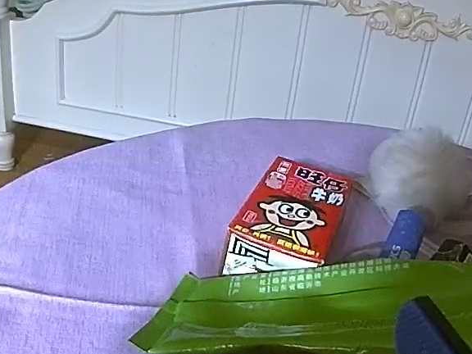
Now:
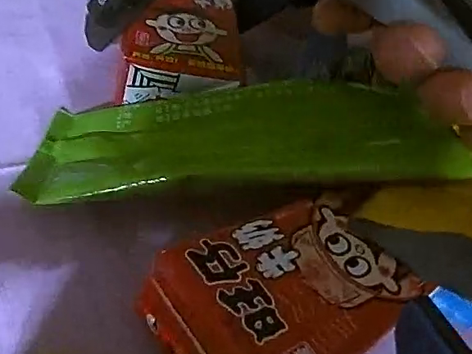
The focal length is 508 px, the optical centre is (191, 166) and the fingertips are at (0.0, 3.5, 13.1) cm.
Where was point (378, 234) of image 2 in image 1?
out of view
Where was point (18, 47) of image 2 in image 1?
[163, 217]
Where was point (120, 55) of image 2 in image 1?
[228, 228]
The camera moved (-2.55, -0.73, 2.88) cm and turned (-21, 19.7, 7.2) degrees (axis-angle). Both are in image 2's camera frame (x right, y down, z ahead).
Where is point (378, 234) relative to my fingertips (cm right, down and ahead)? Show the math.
Same point in image 1: out of view, so can't triangulate
Estimated depth ≈ 11.8 cm
Right of the camera ≈ 4.6 cm
Down from the camera ≈ 1.7 cm
From the fingertips = (right, down, depth) - fingertips = (4.6, 1.7, 11.8) - (0.0, 3.5, 13.1) = (4.6, -1.8, -1.3) cm
Would closing now pinch that exact spot? no
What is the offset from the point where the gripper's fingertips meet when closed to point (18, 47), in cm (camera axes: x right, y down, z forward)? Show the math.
Same point in image 1: (163, 217)
Lens distortion: too large to triangulate
Estimated depth ≈ 16.0 cm
Right of the camera ≈ -5.8 cm
Down from the camera ≈ -4.0 cm
From the fingertips = (right, down, depth) - fingertips = (-5.8, -4.0, 16.0) - (0.0, 3.5, 13.1) = (-5.8, -7.5, 2.9) cm
Would closing now pinch that exact spot? no
